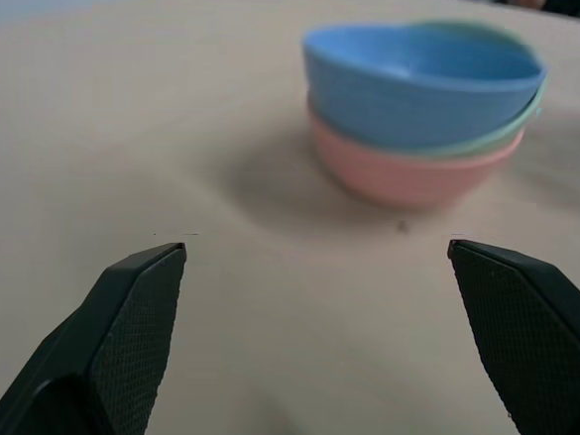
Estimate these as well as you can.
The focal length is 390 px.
Quick one: depth of the spot at (177, 275)? In centimeters, please. 9.5
depth from camera for the spot at (523, 332)
In centimeters, please. 7.3
Does the spot at (133, 422) sit beyond the 13 cm mark from the camera? True or false? False
The spot at (394, 225) and the spot at (172, 256): which of them is farther from the lens? spot at (394, 225)
Depth ordering question: the spot at (511, 377) in front of the spot at (256, 227) relative to the camera? True or false? True
What distance is there between the spot at (256, 227) and the spot at (511, 377)? In centimeters, please. 18.5
